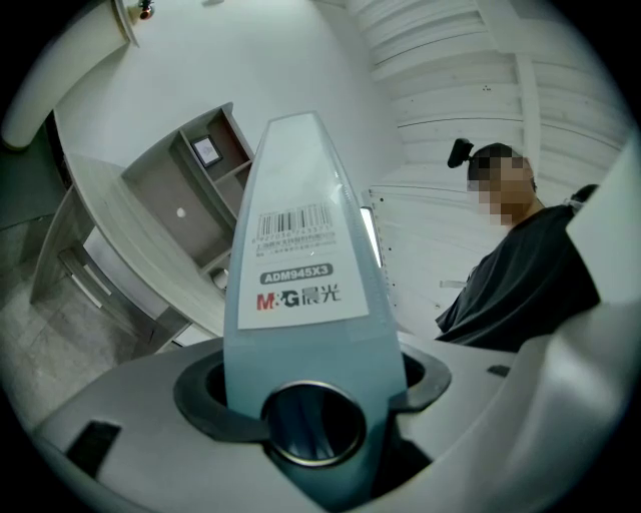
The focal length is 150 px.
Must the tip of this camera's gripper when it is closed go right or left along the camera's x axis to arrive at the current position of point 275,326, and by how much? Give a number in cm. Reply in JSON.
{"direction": "left", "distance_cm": 2.7}

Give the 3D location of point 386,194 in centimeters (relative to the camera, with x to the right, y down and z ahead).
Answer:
(103.2, -96.0, 216.8)

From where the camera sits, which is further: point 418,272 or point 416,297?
point 416,297

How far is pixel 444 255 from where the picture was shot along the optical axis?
1.946m

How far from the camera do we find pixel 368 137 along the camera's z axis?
3.813ft

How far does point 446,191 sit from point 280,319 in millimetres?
2117

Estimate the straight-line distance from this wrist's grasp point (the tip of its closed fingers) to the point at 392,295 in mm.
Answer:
4739

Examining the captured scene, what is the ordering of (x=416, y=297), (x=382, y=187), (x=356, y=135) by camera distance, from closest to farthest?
(x=356, y=135)
(x=382, y=187)
(x=416, y=297)

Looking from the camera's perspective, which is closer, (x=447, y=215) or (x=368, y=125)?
(x=368, y=125)

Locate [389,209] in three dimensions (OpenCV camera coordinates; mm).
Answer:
(1137, -763, 2317)

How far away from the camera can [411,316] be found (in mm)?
3931

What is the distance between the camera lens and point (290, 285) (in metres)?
0.067

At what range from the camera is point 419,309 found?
3368mm

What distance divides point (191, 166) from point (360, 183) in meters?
1.276

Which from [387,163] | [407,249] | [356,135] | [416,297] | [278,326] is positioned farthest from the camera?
[416,297]

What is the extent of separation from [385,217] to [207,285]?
2.652 m

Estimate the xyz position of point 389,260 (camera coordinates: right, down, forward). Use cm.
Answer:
(155.7, 9.3, 324.6)

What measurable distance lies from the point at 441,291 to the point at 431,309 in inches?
32.60

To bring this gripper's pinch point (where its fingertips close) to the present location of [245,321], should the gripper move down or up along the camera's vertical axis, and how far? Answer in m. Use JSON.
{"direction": "up", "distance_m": 0.023}

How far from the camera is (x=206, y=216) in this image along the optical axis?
747 millimetres

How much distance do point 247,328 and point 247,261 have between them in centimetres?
3.3

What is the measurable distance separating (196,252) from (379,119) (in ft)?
6.365

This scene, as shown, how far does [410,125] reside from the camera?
118.9 cm

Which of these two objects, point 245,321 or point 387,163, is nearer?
point 245,321

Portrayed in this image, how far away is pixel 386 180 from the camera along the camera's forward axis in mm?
1984

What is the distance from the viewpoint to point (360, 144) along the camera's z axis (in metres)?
1.145

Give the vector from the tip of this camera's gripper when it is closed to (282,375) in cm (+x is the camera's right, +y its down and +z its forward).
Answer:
(-2.3, -0.4, -5.8)
